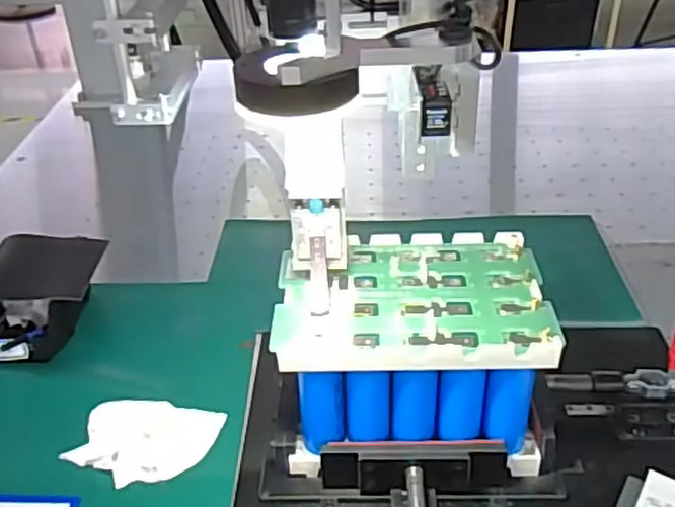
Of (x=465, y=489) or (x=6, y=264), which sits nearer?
(x=465, y=489)

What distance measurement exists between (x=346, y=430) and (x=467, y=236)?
0.231m

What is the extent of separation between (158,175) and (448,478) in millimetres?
1306

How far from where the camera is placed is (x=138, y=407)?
754 millimetres

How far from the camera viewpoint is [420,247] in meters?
0.720

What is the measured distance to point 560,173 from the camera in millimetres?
1188

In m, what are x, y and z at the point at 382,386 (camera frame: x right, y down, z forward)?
(0.040, 0.119, 0.637)

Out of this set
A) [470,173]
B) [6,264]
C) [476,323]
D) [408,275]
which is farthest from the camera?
[470,173]

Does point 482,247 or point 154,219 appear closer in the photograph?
point 482,247

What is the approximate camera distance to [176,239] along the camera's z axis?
1.862m

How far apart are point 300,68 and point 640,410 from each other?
534 mm

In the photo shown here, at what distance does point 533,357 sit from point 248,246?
53.2 cm

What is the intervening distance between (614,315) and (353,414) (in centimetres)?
41.2

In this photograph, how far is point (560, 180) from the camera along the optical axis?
3.857 feet

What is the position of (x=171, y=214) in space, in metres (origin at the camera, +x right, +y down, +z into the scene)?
(-0.422, -0.099, 1.819)

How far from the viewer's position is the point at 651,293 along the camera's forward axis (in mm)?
915

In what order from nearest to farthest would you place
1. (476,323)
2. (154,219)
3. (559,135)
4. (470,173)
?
(476,323)
(470,173)
(559,135)
(154,219)

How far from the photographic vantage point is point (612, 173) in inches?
46.14

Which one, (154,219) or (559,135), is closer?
(559,135)

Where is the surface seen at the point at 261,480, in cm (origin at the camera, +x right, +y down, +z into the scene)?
(-7.1, 21.4, 67.4)

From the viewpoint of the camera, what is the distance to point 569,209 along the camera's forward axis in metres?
1.097

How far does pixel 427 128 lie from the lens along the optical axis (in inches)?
18.65

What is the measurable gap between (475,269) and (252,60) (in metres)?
0.356
